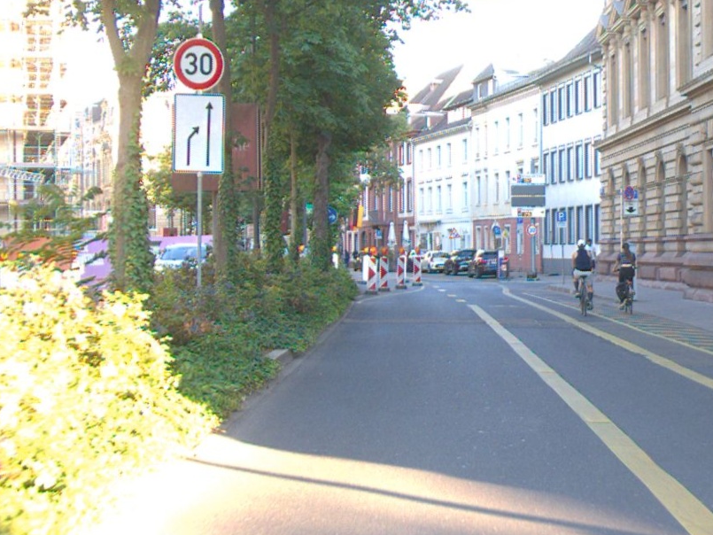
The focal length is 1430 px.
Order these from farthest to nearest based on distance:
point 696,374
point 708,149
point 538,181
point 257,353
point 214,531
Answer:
point 538,181
point 708,149
point 696,374
point 257,353
point 214,531

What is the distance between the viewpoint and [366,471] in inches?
382

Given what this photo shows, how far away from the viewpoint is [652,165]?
50316 mm

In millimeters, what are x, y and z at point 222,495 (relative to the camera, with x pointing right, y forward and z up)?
(-811, 9031, -1338)

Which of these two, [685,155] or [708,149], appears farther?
[685,155]

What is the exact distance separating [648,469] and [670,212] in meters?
38.6

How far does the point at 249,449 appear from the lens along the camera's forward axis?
10.9m

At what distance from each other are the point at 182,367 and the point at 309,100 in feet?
64.5

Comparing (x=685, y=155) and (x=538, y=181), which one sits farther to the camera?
(x=538, y=181)

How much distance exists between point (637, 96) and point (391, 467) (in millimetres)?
46028

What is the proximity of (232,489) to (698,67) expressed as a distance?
32.4 metres

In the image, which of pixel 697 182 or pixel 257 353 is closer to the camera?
pixel 257 353

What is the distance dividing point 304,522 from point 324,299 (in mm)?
20758

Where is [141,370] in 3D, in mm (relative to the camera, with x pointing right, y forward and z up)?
(-1547, 10744, -713)

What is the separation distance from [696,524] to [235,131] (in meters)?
12.2

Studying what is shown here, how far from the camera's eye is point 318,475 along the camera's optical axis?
9.63 metres

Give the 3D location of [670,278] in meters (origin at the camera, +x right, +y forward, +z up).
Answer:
(10.47, 47.17, -0.35)

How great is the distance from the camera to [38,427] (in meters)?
7.13

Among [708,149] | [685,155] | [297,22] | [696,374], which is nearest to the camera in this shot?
[696,374]

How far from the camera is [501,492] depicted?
8944 mm

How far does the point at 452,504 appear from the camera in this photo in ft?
28.1

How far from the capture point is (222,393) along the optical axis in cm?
1214

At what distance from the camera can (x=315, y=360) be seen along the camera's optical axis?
61.4 ft
